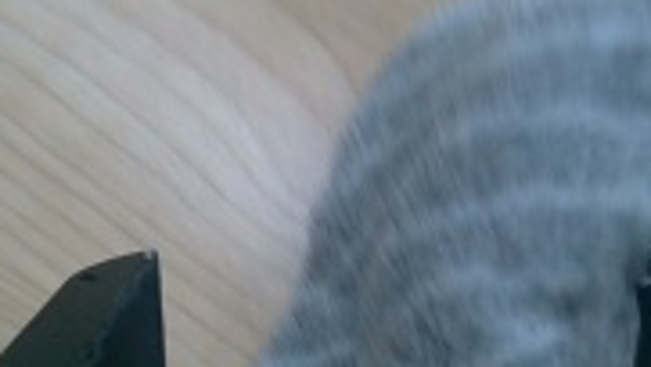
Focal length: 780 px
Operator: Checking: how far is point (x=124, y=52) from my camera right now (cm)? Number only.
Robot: 18.9
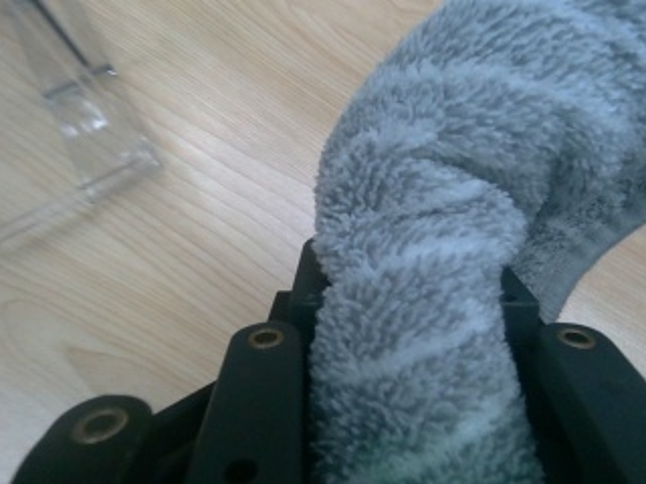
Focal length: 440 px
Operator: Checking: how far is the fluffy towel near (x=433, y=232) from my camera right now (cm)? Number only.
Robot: 7.4
